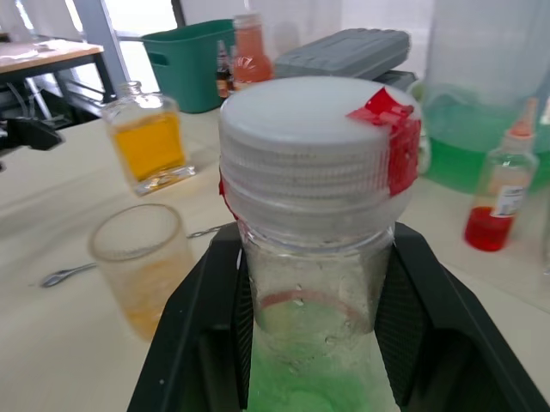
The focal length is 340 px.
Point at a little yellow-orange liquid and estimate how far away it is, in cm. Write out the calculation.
Location: (148, 142)
Edge pixels: (122, 156), (180, 136)
Size in pixels = √((180 − 122)² + (156 − 136)²) = 61 px
Actual size ≈ 7.9 cm
Distance = focal length × actual size / size in pixels = 340 × 7.9 / 61 = 44.0 cm
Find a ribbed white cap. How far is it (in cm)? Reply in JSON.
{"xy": [304, 167], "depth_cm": 5.5}
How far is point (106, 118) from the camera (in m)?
0.423
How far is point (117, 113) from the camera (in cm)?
42.0
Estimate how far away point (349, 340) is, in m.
0.079
